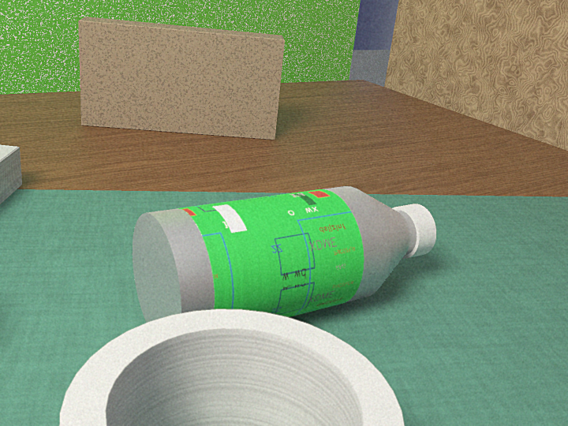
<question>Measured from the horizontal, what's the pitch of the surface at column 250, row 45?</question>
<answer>90 deg</answer>
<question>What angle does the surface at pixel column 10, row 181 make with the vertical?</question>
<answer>0 deg</answer>
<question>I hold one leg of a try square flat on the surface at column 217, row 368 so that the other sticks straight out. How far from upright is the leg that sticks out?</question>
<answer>90 deg</answer>
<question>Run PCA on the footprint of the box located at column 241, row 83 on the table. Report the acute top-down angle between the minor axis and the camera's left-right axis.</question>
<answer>83 deg</answer>
